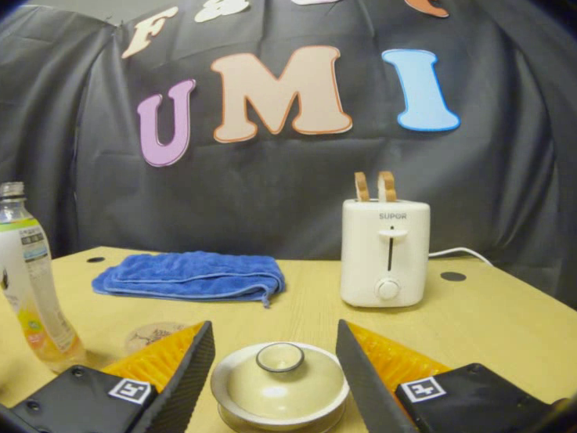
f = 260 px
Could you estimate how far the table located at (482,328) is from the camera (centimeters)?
I'd estimate 22.4cm.
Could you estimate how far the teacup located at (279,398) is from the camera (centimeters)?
I'd estimate 10.7cm.
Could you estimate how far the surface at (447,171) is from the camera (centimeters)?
I'd estimate 52.8cm.
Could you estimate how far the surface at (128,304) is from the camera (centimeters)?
I'd estimate 32.5cm.
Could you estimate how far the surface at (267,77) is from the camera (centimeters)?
I'd estimate 63.1cm.
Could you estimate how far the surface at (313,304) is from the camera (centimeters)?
I'd estimate 37.9cm.
